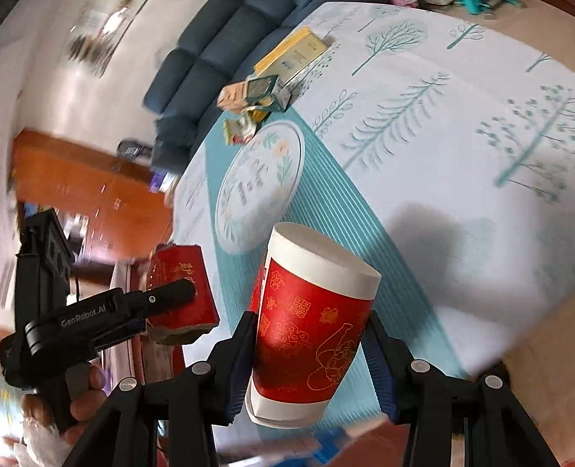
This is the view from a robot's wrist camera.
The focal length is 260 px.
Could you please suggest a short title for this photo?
Gripper at a patterned table

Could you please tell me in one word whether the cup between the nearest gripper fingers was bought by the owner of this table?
Unknown

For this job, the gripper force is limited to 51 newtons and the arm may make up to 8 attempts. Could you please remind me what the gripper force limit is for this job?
The gripper force limit is 51 newtons.

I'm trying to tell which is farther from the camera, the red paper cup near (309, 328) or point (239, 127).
Probably point (239, 127).

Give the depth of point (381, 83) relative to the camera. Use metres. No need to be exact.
Depth: 0.24m.

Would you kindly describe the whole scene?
Black gripper fingers hold a red and white cup with gold decoration above a table covered with a pale, plant-patterned cloth and a teal strip. Some small packages lie toward the far end of the table, and another red item is held by a black device on the left. Dark seating and blurred lights can be seen in the background.

